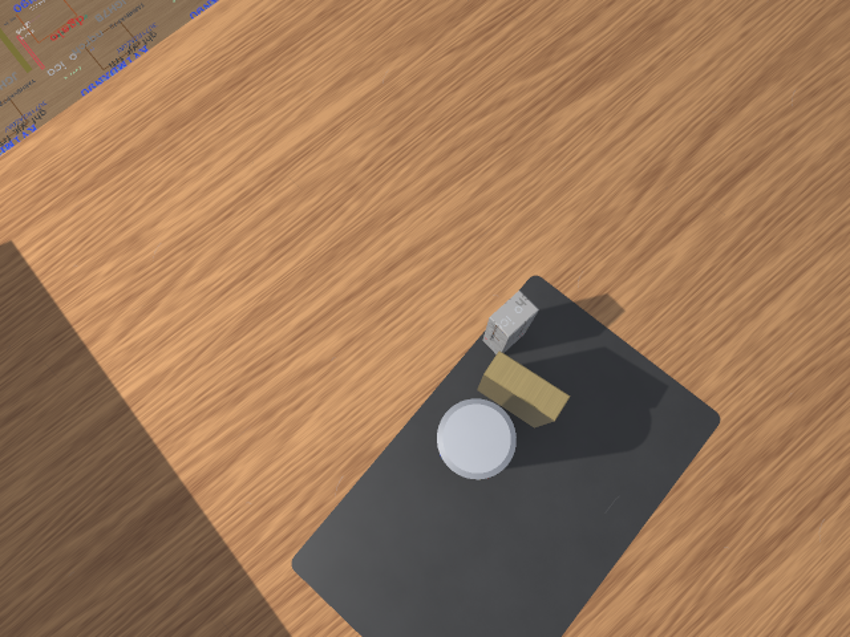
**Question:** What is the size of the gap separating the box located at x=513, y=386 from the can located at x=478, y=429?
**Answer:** 0.016m

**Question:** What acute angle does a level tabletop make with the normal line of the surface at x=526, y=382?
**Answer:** 90°

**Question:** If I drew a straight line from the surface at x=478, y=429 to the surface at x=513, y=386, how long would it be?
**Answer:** 0.050m

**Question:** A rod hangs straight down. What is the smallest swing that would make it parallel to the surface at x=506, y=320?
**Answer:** 89°

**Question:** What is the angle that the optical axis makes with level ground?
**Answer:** 77°

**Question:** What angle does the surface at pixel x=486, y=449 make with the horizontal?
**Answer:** 0°

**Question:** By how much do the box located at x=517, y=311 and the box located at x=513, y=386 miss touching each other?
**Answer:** 0.015m

